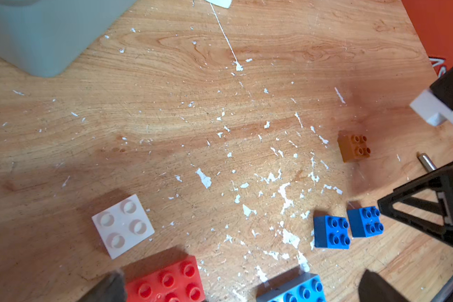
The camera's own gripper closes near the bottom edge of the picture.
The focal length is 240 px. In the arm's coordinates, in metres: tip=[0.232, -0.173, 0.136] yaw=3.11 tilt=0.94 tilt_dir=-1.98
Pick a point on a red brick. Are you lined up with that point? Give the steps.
Red brick: at (161, 298)
Going straight down, the gripper lands at: (178, 267)
Gap right in the picture: about -0.010 m
Gap up in the picture: about -0.018 m
Picture right, in the arm's axes = (cos(yaw), sin(yaw)) = (cos(3.11), sin(3.11)) = (-1.000, 0.032)
Picture up, in the arm's axes = (-sin(yaw), cos(yaw)) = (-0.032, -1.000)
Move = gap right * picture right + gap up * picture up = -0.010 * (-1.000, 0.032) + (-0.018) * (-0.032, -1.000) = (0.011, 0.018) m
New position = tip + move = (0.232, -0.173) + (0.011, 0.018) = (0.243, -0.155) m
Distance to move = sqrt(0.011^2 + 0.018^2) = 0.021 m
Lined up (within 0.02 m)? 0.021 >= 0.02, so no
